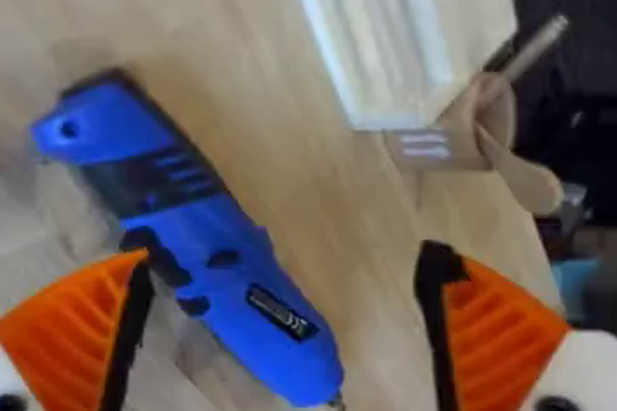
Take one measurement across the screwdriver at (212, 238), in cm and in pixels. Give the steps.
Physical size ≈ 4.4 cm
Endpoints: (165, 280), (243, 212)
Size in the image = √((243 - 165)² + (280 - 212)²) = 103 px
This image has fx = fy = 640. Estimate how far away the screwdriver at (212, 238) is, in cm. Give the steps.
Distance from the camera = focal length · physical size / size in the image = 640 · 4.4 / 103 = 27.3 cm
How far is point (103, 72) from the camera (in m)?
0.281
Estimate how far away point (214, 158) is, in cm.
32.6
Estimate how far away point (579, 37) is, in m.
2.403
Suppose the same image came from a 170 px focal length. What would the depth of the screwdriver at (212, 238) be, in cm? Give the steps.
Distance from the camera = focal length · physical size / size in the image = 170 · 4.4 / 103 = 7.3 cm
